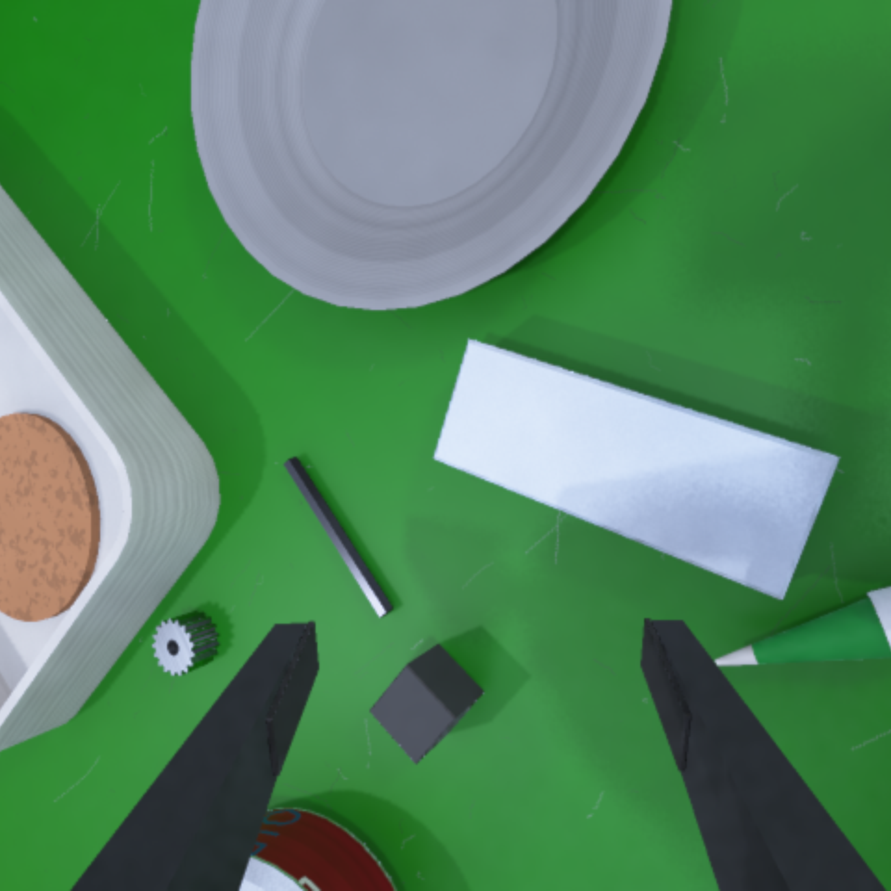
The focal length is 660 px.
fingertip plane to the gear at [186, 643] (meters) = 0.082
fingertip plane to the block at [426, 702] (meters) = 0.034
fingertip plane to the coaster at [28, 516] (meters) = 0.134
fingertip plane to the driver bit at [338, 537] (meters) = 0.076
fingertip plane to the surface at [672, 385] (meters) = 0.052
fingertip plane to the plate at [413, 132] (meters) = 0.101
